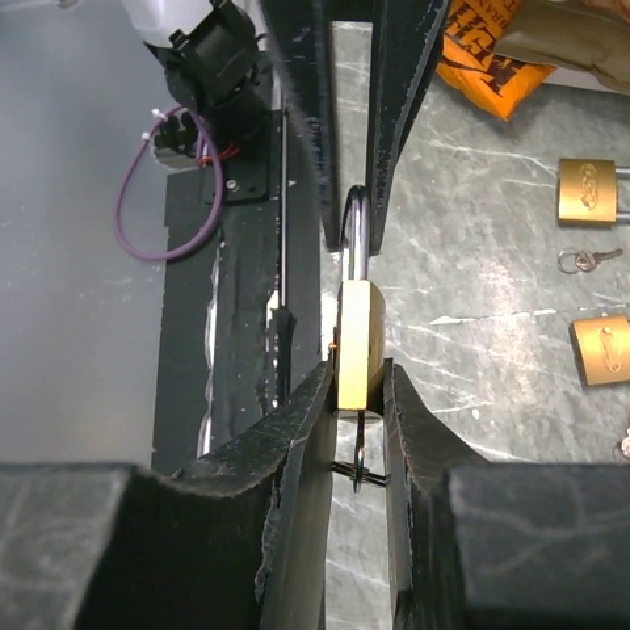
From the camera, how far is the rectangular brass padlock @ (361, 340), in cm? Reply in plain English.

Depth: 12.1 centimeters.

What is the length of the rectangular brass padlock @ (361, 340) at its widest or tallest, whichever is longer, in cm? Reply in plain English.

I'd put the rectangular brass padlock @ (361, 340) at 3.1 centimeters.

